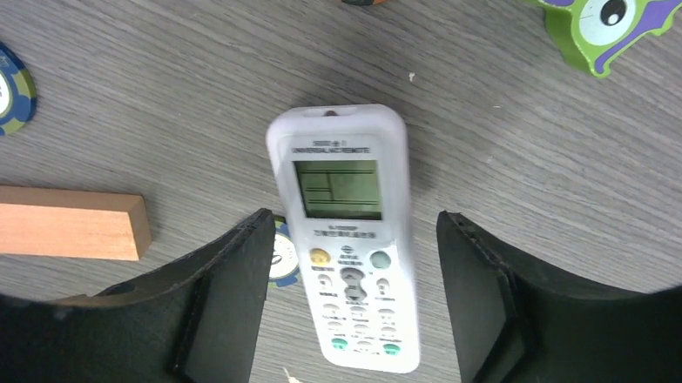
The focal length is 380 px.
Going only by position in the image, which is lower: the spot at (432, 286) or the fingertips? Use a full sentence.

In the image, the spot at (432, 286) appears lower than the fingertips.

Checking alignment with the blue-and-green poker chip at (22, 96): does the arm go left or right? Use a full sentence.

Relative to the gripper, the blue-and-green poker chip at (22, 96) is on the left.

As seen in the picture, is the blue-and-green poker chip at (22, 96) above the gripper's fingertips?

Yes.

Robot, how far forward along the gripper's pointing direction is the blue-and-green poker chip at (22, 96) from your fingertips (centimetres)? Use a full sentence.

The forward offset of the blue-and-green poker chip at (22, 96) from the gripper's fingertips along the approach axis is 2.5 cm.

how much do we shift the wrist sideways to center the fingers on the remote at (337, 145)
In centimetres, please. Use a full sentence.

Lining my fingers up with the remote at (337, 145) takes a sideways move of 0.7 cm left.

